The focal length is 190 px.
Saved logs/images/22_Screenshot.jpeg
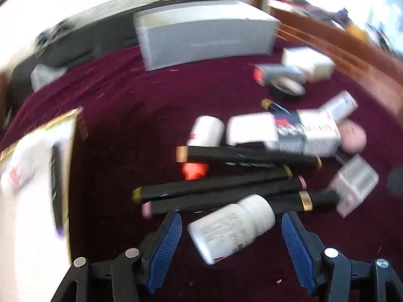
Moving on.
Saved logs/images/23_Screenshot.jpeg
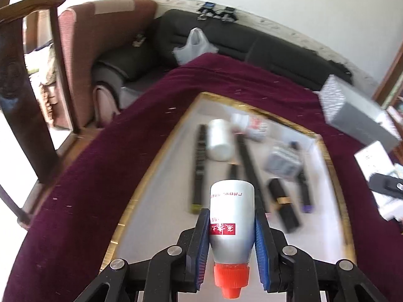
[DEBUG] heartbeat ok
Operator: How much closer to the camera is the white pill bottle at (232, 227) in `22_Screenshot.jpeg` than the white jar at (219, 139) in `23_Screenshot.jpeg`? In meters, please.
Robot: 0.114 meters
